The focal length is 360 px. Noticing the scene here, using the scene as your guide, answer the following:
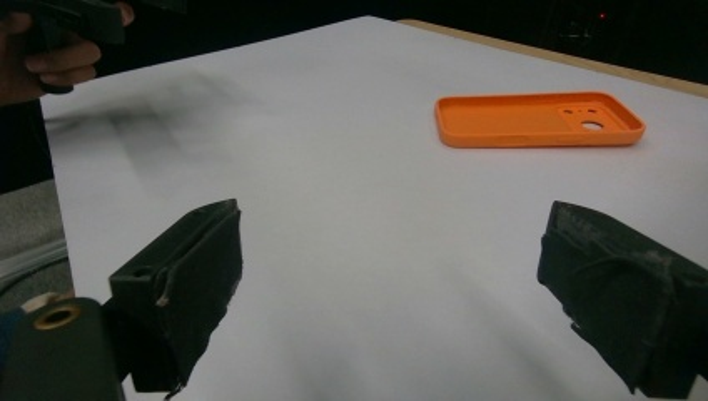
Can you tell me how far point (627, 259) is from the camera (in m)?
0.067

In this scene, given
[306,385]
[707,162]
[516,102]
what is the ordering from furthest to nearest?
[516,102] > [707,162] > [306,385]

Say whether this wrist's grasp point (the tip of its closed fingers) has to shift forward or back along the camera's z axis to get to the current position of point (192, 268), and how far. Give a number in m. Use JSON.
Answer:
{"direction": "back", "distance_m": 0.045}

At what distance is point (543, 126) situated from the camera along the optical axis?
1.001 ft

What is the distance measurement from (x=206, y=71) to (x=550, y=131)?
0.407 m

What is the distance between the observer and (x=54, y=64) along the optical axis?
0.963 feet

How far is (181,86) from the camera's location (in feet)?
1.419

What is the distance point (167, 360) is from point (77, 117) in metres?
0.431

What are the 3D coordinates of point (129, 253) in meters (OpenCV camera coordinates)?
(-0.137, 0.033, 0.221)

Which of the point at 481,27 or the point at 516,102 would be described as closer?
the point at 516,102

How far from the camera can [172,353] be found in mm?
63

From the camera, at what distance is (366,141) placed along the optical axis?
1.003 ft

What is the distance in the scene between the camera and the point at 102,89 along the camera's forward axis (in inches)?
17.44

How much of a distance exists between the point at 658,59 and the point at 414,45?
1.774 meters

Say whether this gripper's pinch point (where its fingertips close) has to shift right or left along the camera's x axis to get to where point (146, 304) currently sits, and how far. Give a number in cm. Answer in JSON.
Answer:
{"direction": "left", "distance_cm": 4.3}

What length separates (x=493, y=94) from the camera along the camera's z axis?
1.199ft

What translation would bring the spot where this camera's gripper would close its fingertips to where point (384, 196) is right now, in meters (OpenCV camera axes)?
(0.013, -0.009, 0.135)

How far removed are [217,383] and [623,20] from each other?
199.6 cm

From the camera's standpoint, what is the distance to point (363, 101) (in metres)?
0.369

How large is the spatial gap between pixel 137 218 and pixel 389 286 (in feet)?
0.589

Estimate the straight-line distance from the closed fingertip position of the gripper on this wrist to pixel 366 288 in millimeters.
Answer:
87

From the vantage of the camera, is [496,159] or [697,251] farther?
[496,159]

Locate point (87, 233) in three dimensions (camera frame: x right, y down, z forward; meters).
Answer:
(-0.176, 0.022, 0.239)

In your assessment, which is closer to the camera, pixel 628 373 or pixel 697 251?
pixel 628 373

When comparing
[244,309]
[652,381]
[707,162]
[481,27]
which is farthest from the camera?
[481,27]

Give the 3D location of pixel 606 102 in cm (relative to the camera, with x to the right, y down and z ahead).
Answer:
(22.3, -8.5, 31.6)

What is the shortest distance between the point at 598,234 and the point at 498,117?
271 millimetres
